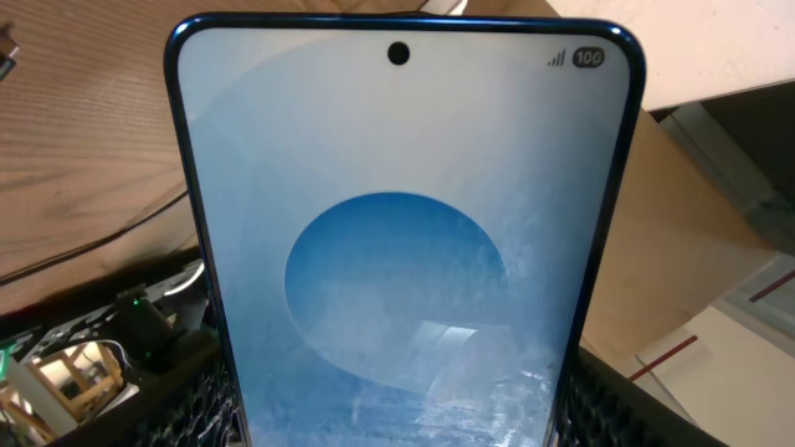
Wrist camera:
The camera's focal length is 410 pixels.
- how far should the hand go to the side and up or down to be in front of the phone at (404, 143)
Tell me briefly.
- 0.1 in right and 2.2 in up should do it.
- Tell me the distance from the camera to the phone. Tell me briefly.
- Looks like 2.6 in.
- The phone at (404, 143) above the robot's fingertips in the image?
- Yes.
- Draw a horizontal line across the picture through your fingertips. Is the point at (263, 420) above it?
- No.
